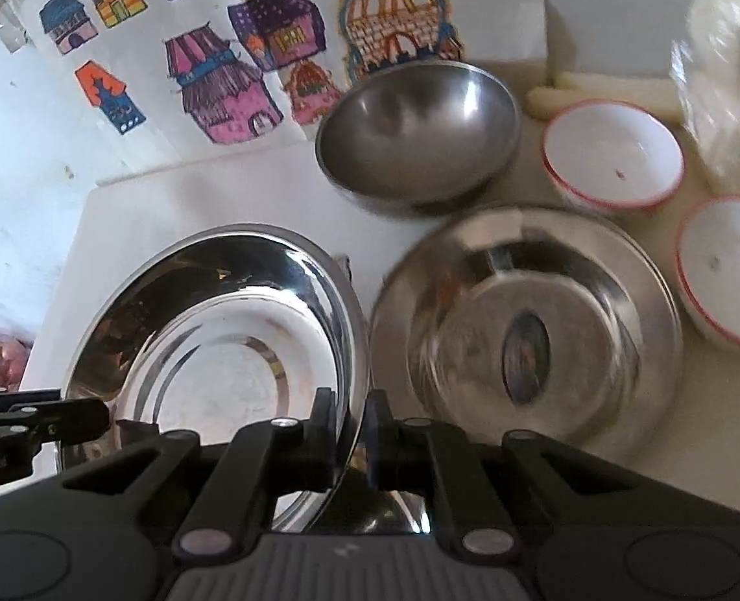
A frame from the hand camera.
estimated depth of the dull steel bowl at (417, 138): 30.1 cm
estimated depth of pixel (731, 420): 19.1 cm
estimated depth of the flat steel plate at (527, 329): 25.2 cm
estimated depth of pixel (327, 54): 31.1 cm
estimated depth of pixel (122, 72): 32.2 cm
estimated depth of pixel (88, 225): 41.7 cm
